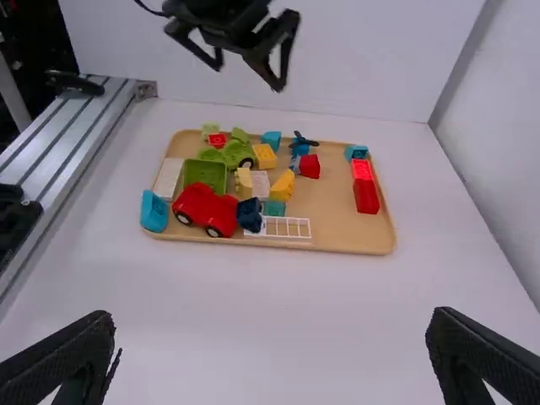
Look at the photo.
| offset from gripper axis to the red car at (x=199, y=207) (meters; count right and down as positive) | -0.102, 0.130 |
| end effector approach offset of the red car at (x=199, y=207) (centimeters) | 34.4 |
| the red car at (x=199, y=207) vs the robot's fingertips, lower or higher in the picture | higher |
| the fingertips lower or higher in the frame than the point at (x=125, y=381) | higher |
